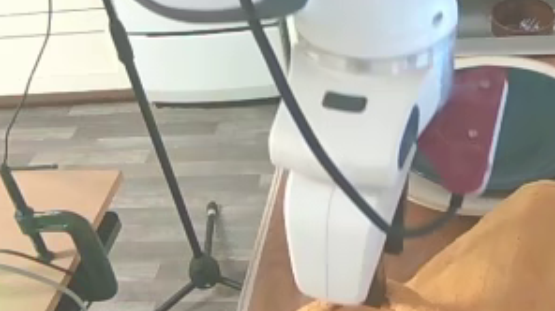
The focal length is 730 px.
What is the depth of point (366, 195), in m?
0.35
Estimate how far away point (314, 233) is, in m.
0.36
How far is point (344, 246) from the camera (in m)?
0.36
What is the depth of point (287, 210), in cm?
36.1
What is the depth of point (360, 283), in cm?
36.7
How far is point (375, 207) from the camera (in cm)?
35.1
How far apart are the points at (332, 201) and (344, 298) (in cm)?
5.8
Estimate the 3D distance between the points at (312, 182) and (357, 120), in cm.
3.9
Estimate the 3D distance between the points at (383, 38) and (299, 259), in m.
0.12
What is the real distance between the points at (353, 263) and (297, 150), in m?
0.06
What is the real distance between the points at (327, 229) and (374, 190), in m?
0.03
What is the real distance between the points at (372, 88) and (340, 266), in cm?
9.0
